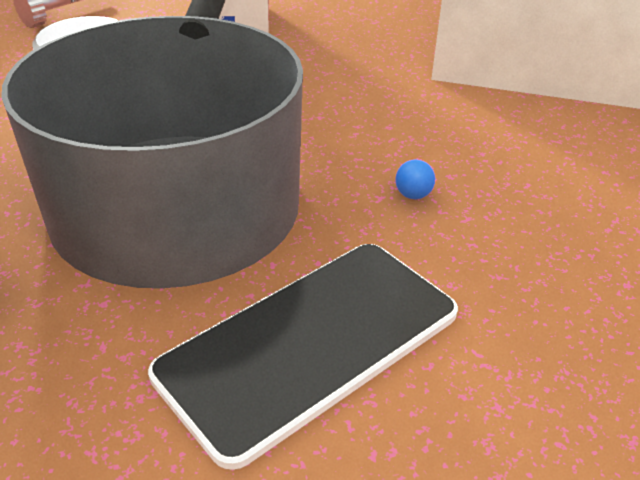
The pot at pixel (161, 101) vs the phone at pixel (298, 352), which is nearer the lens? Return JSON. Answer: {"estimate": "phone"}
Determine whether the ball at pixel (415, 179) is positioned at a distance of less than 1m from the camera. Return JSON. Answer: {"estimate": true}
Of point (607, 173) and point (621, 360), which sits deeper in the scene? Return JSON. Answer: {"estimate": "point (607, 173)"}
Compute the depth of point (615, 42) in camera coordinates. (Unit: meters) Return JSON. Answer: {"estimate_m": 0.545}
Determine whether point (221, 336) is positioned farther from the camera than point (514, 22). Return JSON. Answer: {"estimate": false}
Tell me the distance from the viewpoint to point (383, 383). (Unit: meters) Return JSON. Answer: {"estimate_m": 0.346}
